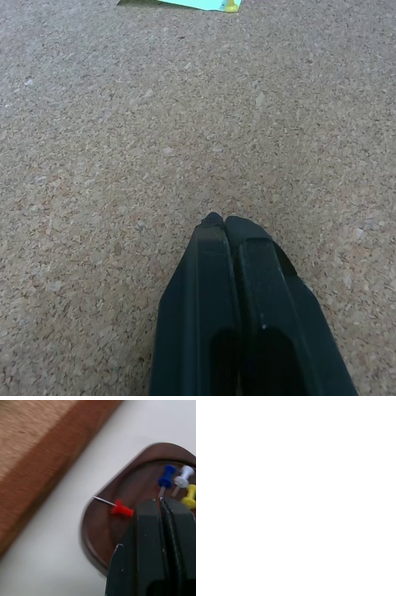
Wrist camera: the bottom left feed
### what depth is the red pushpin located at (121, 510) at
11.9 centimeters

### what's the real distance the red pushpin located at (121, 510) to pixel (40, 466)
4.4 centimeters

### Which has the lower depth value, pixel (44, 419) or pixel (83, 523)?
Pixel (83, 523)

